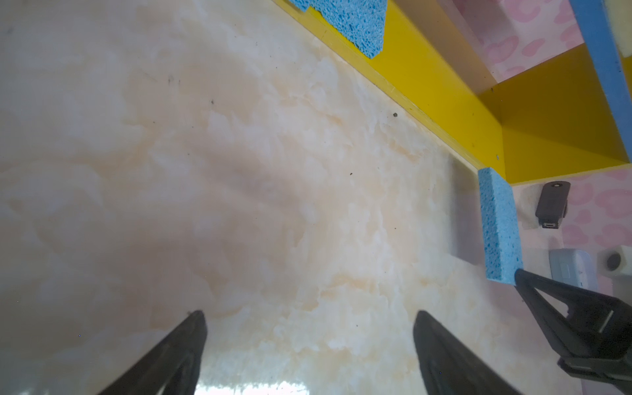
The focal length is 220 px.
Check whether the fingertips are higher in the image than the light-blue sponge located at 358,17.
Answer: no
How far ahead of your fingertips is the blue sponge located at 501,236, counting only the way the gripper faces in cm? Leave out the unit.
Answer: 14.7
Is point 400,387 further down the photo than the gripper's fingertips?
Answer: yes
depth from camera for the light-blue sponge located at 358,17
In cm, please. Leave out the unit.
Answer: 19.7
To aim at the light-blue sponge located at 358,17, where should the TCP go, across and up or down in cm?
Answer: 4.9 right, 13.4 up
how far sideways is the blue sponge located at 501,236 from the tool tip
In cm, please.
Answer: 22.9 right
